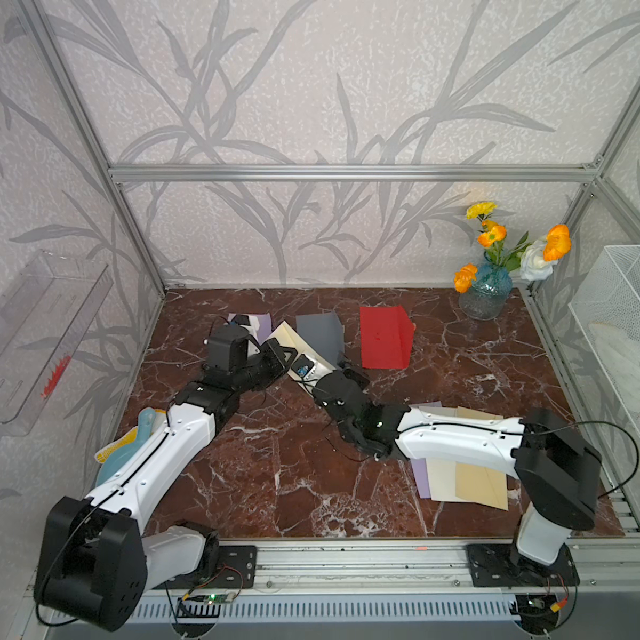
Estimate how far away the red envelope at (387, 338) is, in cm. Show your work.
Endpoints: (361, 339), (413, 337)
True size ≈ 14.7 cm
Apparent size = √((413 - 361)² + (339 - 337)²) = 52 px
Focal length ≈ 390 px
Depth = focal length × true size / apparent size = 390 × 14.7 / 52 = 110.2 cm
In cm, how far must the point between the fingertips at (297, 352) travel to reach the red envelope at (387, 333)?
37.9
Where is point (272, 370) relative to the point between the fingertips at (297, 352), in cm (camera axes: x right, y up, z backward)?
-3.9, -2.5, 9.2
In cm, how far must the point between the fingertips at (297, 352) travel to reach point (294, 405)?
21.0
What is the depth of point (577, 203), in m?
1.020
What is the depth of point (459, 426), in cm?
54.2
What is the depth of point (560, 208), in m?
1.064
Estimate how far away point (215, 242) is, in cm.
114.7
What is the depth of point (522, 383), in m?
1.020
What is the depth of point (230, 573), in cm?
73.8
